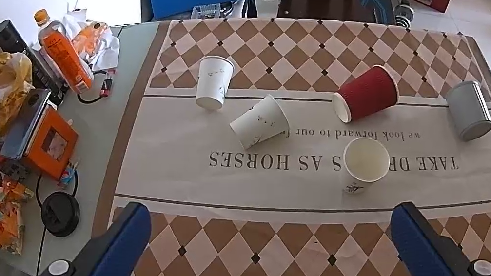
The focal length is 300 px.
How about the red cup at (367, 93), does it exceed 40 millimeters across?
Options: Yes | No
Yes

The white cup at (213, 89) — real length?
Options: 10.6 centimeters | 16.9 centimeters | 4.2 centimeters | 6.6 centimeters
10.6 centimeters

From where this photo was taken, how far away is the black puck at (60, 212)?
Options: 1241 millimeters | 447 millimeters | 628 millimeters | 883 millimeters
447 millimeters

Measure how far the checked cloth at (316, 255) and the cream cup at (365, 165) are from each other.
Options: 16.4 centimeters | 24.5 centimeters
16.4 centimeters

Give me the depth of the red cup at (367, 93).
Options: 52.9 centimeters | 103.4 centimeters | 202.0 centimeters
52.9 centimeters

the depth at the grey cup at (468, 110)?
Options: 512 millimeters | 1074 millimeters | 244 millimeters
512 millimeters

